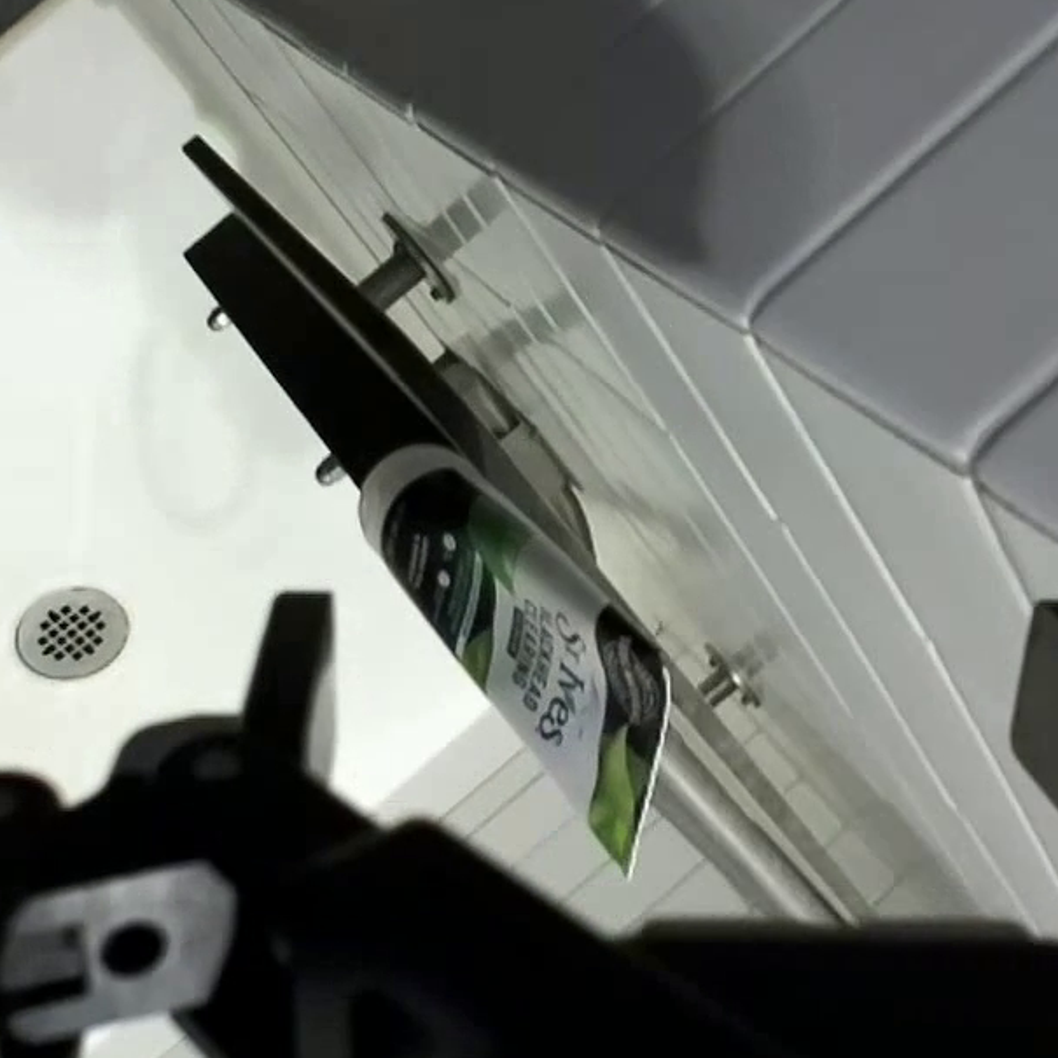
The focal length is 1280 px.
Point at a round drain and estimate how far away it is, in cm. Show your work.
Location: (74, 633)
Endpoints: (14, 633), (128, 633)
Apparent size = 128 - 14 = 114 px
Physical size ≈ 11.8 cm
Depth = focal length × physical size / apparent size = 1280 × 11.8 / 114 = 132.5 cm
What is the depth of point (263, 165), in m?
1.188
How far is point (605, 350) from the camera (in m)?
0.495
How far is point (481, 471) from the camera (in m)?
0.477
